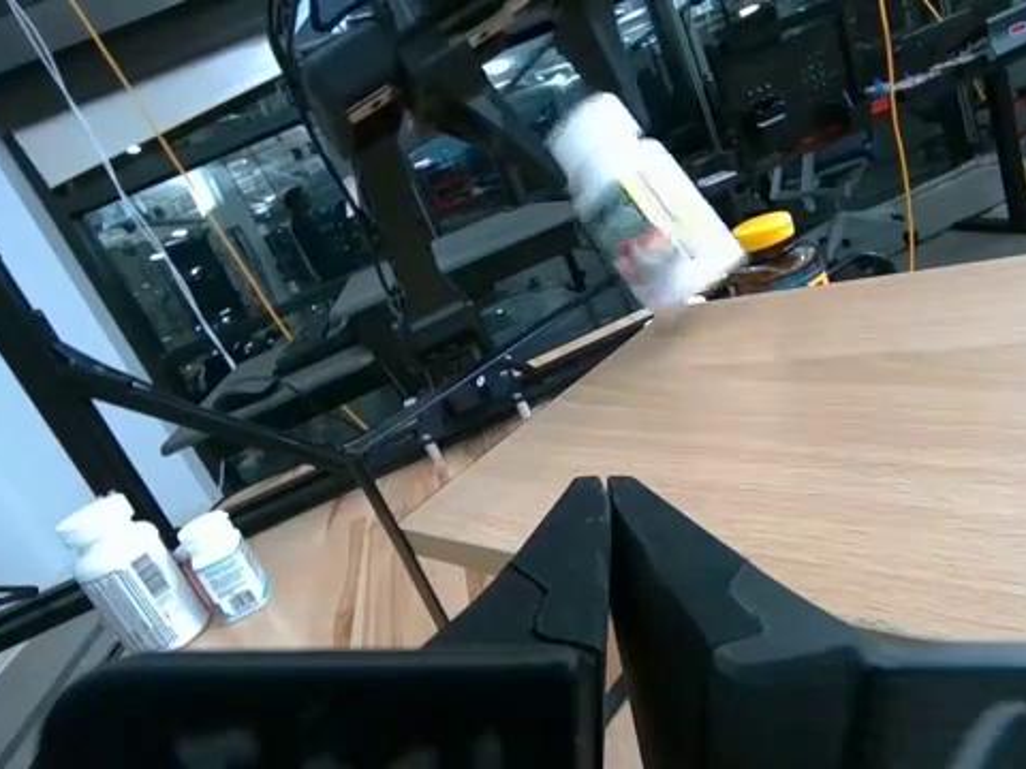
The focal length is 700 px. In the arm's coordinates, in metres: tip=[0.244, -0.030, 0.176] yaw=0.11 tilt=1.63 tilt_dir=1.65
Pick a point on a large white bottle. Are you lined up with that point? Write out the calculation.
Large white bottle: at (655, 227)
Spot straight below the gripper: (715, 750)
Offset right in the image: about 0.043 m, ignoring height (the point only appears left of the landing spot because of the viewpoint)
Offset up in the image: about 0.212 m
Image right, in the arm's axes = (cos(yaw), sin(yaw)) = (cos(0.11), sin(0.11)) = (0.994, 0.110)
Image up, in the arm's axes = (-sin(yaw), cos(yaw)) = (-0.110, 0.994)
Move = offset right * image right + offset up * image up = 0.043 * (0.994, 0.110) + 0.212 * (-0.110, 0.994) = (0.019, 0.215) m
Goal = tip + move = (0.244, -0.030) + (0.019, 0.215) = (0.263, 0.185) m
Distance to move = sqrt(0.019^2 + 0.215^2) = 0.216 m
Lined up (within 0.02 m)? 0.216 >= 0.02, so no
